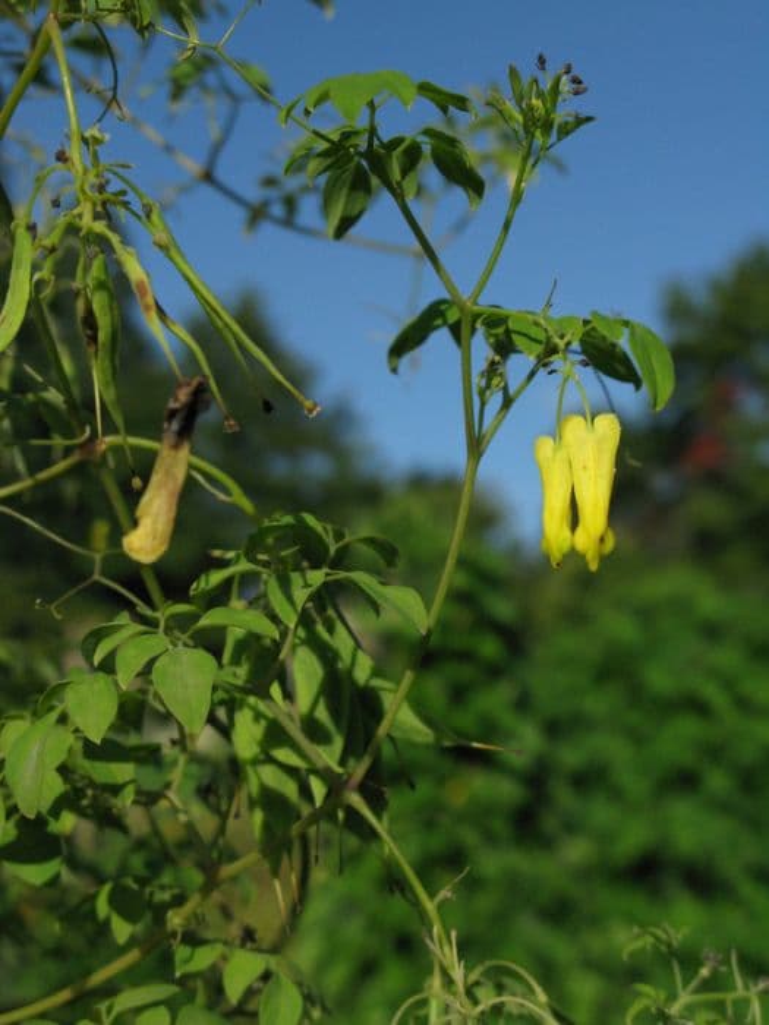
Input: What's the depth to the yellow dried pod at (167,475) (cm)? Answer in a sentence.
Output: From the viewpoint of this photo, the yellow dried pod at (167,475) is 25.1 centimeters away.
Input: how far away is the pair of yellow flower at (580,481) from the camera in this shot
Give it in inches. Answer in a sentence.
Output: In this image, the depth of the pair of yellow flower at (580,481) is roughly 10.9 inches.
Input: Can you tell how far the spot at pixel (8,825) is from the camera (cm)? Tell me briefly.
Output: The depth of the spot at pixel (8,825) is 27.5 centimeters.
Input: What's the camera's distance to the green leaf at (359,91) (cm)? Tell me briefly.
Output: The depth of the green leaf at (359,91) is 24.8 centimeters.
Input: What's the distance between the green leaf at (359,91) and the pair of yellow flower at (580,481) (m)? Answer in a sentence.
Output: The distance of the green leaf at (359,91) from the pair of yellow flower at (580,481) is about 0.065 meters.
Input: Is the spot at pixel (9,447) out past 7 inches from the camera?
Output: Yes.
